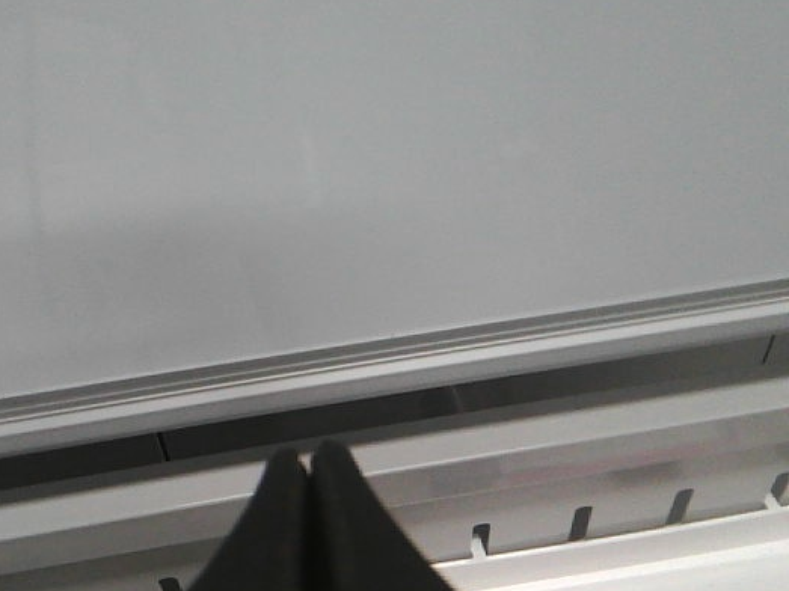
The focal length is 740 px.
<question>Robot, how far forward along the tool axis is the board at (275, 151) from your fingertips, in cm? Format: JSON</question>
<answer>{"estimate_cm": 10.9}</answer>
